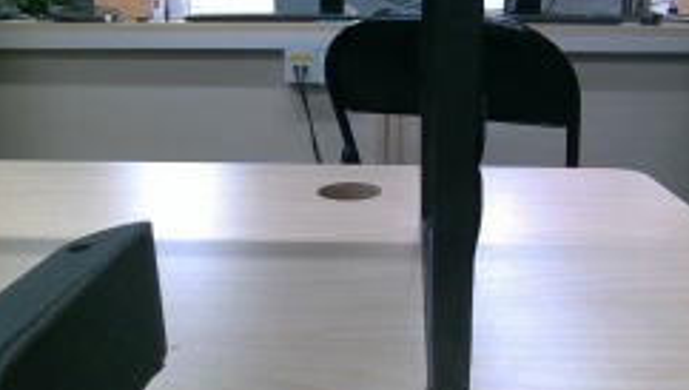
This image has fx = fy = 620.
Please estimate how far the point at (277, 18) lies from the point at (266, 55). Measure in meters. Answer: 0.157
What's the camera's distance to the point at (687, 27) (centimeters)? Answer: 143.5
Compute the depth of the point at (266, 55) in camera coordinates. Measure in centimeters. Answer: 159.2
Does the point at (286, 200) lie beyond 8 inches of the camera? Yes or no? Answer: yes
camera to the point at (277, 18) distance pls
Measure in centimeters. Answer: 168.9
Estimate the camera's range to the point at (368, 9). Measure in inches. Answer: 78.6
